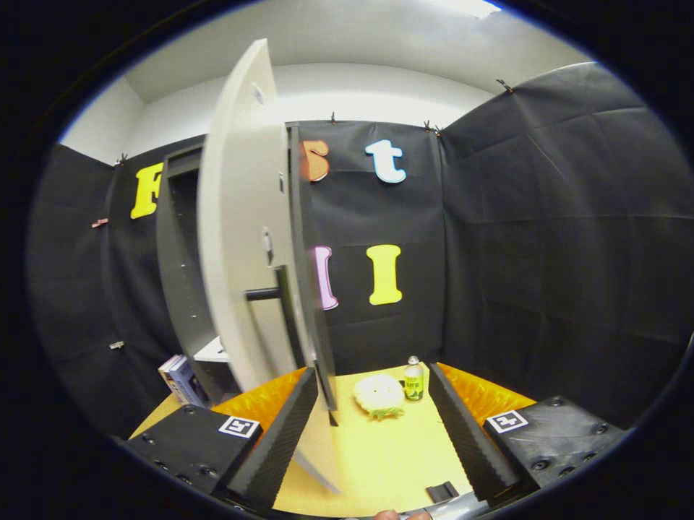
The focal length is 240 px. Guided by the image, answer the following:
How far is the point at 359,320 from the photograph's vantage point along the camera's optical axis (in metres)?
1.086

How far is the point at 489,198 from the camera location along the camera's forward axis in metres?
0.864

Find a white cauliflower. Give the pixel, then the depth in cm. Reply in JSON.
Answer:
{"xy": [378, 394], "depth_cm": 62.5}

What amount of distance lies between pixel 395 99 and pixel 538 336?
1645 millimetres

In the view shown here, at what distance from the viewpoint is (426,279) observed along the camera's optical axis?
45.24 inches

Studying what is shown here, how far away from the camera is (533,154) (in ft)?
1.902

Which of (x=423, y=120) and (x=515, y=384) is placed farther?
(x=423, y=120)

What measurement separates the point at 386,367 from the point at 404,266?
61.2 cm

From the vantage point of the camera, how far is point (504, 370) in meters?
0.766

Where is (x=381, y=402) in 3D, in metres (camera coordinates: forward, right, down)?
(0.590, 0.092, 0.495)

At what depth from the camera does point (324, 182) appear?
1062 millimetres

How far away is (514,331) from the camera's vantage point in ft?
2.454

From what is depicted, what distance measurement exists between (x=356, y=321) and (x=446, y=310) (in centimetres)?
49.0

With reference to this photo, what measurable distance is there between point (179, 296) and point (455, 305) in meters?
1.172

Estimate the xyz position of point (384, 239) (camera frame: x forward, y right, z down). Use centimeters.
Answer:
(110.9, 17.5, -11.3)

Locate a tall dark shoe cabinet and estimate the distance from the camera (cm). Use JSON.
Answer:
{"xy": [178, 274], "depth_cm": 54.1}

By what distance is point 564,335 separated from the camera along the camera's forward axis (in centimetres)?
50.7

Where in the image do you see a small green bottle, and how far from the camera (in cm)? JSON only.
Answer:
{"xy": [415, 380], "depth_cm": 64.8}

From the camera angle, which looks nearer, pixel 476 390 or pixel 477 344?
pixel 476 390

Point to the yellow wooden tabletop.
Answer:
(381, 455)
